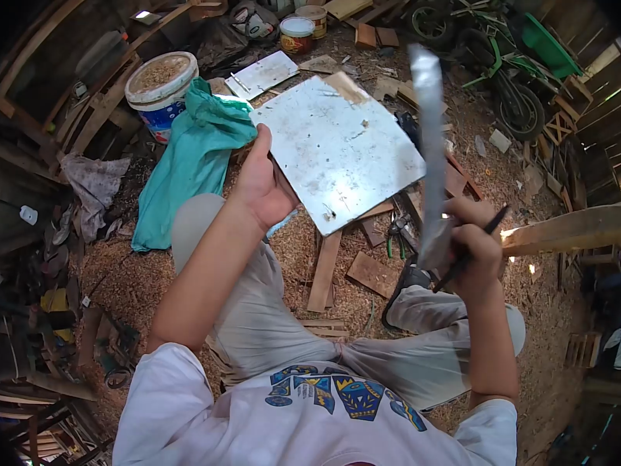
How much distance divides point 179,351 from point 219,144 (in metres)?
0.630

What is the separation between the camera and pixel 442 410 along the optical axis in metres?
0.652

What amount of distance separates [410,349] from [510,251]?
0.662m

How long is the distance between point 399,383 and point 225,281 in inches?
15.09

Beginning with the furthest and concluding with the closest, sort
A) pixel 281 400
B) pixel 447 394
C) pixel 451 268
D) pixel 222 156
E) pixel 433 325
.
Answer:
pixel 222 156 → pixel 433 325 → pixel 447 394 → pixel 281 400 → pixel 451 268

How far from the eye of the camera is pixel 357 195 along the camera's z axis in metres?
0.293

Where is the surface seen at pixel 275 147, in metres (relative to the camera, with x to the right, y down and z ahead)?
(-0.049, -0.119, 0.315)

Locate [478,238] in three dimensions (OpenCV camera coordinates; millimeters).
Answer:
(138, 4, 161)

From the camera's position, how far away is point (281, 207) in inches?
11.76

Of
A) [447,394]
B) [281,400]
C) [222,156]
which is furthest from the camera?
[222,156]

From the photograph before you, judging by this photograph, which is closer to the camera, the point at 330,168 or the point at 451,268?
the point at 451,268

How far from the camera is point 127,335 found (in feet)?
2.235

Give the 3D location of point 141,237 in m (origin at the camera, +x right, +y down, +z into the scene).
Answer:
(-0.619, 0.013, 0.711)

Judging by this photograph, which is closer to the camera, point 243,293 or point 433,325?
point 243,293

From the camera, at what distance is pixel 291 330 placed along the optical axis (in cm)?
44.4

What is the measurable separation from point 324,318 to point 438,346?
0.479 metres

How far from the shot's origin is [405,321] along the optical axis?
0.661 meters

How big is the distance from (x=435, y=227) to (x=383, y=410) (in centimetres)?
23.9

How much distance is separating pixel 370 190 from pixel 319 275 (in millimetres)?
525

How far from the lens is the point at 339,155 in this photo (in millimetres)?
301

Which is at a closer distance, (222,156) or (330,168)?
(330,168)

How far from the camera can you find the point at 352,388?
0.283 meters

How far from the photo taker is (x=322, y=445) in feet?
0.508
